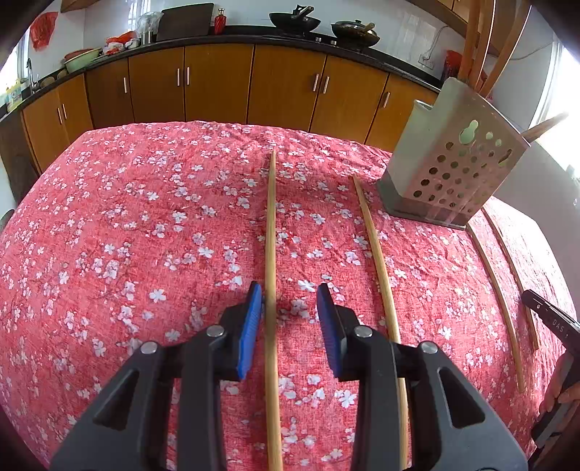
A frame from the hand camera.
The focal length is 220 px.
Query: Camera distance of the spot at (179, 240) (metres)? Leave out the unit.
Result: 0.143
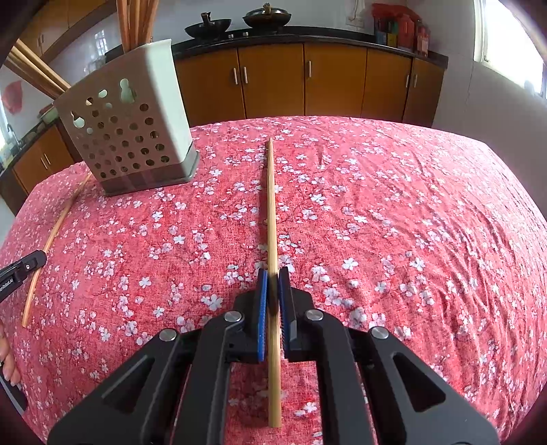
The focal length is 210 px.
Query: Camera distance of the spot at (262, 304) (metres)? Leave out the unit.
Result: 0.083
